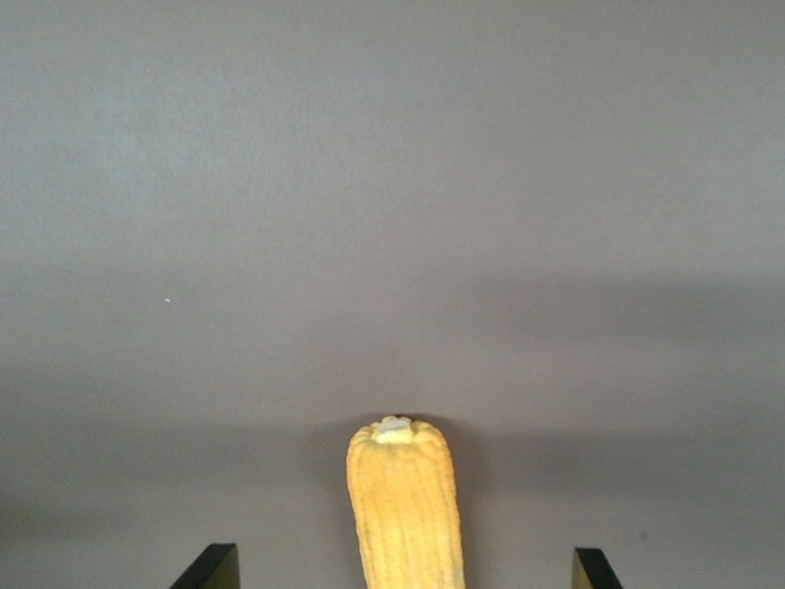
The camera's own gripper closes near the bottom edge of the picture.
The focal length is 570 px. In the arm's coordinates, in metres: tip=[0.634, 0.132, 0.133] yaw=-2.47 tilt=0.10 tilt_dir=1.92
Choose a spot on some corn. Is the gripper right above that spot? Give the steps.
Corn: pixel (410, 560)
Spot straight below the gripper: (429, 439)
Error right in the picture ≈ -0.009 m
Error up in the picture ≈ -0.055 m
Picture right, in the arm's axes = (cos(yaw), sin(yaw)) = (cos(-2.47), sin(-2.47)) = (-0.783, -0.622)
Picture up, in the arm's axes = (-sin(yaw), cos(yaw)) = (0.622, -0.783)
Move = error right · picture right + error up · picture up = -0.009 · (-0.783, -0.622) + (-0.055) · (0.622, -0.783) = (-0.027, 0.049) m
Goal = tip + move = (0.634, 0.132) + (-0.027, 0.049) = (0.607, 0.181) m
Distance to move = √((-0.027)² + 0.049²) = 0.056 m
Lined up (within 0.02 m)? 0.056 ≥ 0.02, so no
